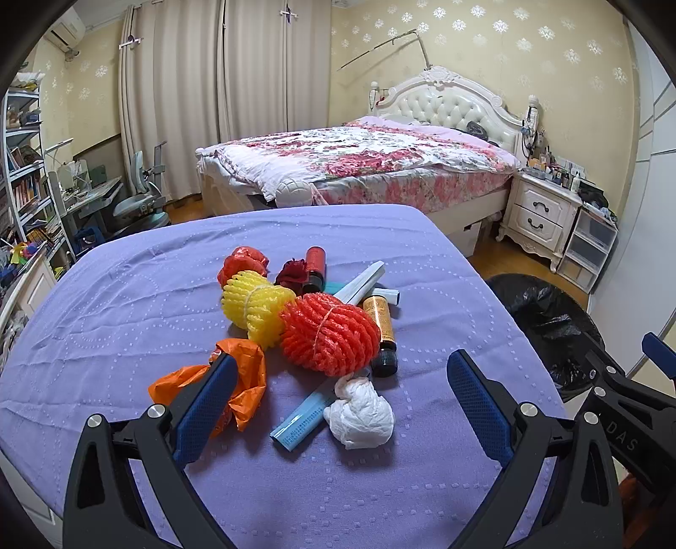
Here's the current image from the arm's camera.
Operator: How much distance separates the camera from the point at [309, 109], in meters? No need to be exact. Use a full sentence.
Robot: The depth of the point at [309, 109] is 2.69 m.
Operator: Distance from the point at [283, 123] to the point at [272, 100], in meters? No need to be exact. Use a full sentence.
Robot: The point at [272, 100] and the point at [283, 123] are 0.33 m apart.
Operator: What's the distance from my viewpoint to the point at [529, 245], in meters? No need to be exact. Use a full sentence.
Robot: From where the picture was taken, the point at [529, 245] is about 1.50 m away.
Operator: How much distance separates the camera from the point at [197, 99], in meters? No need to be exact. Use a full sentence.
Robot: The camera sees the point at [197, 99] at a depth of 1.87 m.
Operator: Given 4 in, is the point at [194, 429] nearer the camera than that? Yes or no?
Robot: Yes.
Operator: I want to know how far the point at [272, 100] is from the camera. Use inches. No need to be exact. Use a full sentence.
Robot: The range from the camera to the point at [272, 100] is 93 in.
